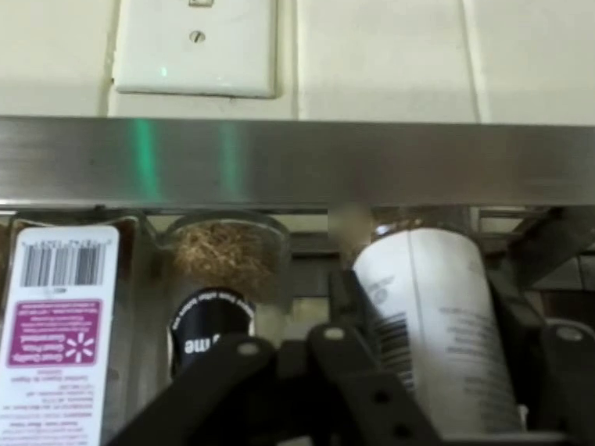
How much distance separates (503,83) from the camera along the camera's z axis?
27.0cm

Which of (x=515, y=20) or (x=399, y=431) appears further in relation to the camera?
(x=515, y=20)

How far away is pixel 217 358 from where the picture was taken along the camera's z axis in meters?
0.11

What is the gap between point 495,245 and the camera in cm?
22.5

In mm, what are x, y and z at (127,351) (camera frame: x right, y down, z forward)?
(-48, 37, 162)

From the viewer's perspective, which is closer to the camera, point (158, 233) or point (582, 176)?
point (582, 176)

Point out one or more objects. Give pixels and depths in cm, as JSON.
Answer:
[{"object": "whitish bottle", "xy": [442, 331], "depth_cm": 13.5}, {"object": "bottom shelf", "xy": [227, 164], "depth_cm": 14.6}, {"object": "black-labelled jar", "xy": [220, 276], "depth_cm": 17.2}, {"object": "dividing bracket", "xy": [564, 242], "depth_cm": 18.6}, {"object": "white-labelled bottle", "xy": [51, 355], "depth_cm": 15.7}]

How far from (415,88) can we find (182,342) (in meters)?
0.17

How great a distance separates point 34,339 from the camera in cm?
15.9

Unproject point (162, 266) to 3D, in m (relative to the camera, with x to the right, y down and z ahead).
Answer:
(-0.042, 0.014, 0.180)

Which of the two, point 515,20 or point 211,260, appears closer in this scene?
point 211,260

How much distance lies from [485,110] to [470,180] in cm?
12.8

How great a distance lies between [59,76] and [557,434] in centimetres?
24.0

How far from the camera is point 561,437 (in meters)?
0.09

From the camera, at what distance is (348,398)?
0.309 feet

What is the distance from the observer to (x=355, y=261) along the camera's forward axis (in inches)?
6.32

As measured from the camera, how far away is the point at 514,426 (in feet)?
0.42

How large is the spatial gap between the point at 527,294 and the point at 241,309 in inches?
4.87
